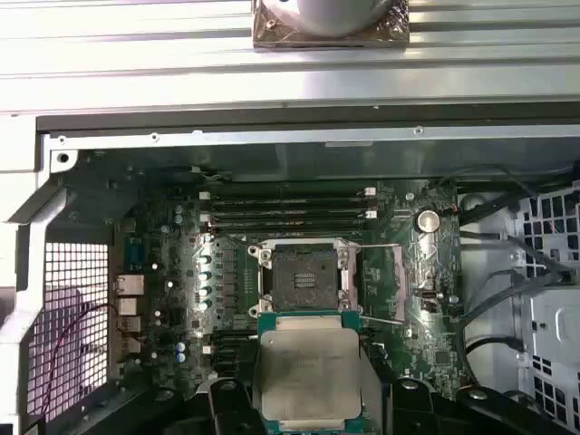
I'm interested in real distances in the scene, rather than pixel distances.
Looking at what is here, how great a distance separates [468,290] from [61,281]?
0.34 m

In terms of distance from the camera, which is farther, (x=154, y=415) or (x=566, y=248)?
(x=566, y=248)

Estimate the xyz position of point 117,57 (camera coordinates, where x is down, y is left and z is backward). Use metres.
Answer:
(-0.172, 0.178, -0.373)

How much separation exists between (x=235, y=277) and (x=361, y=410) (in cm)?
19.4

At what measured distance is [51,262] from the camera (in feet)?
0.75

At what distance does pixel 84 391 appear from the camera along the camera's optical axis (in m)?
0.26

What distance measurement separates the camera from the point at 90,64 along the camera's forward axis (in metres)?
0.37

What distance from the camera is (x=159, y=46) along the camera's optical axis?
375mm

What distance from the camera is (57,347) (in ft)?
0.74

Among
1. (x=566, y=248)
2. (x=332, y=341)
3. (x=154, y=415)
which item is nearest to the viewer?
(x=154, y=415)

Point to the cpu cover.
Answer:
[399, 276]

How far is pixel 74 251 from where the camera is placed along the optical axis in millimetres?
254

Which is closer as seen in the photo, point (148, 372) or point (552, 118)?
point (552, 118)

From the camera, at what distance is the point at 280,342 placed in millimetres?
155

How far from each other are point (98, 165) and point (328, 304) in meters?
0.21

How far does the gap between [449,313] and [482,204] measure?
0.11m

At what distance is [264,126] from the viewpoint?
188 millimetres

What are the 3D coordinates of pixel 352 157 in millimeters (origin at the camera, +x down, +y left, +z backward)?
(-47, -47, -262)
